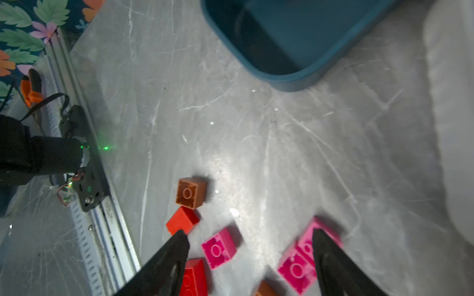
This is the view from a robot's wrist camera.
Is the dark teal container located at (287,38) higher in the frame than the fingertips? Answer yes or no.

yes

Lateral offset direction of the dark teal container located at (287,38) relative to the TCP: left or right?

right

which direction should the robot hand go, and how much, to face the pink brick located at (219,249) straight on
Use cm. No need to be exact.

3 cm left, 11 cm down

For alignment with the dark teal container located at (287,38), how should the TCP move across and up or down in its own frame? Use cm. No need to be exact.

5 cm right, 11 cm up

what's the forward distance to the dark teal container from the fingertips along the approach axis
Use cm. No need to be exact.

~18 cm

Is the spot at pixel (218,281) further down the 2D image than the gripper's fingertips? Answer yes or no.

yes

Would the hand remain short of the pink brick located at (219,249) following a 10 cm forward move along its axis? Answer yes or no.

no

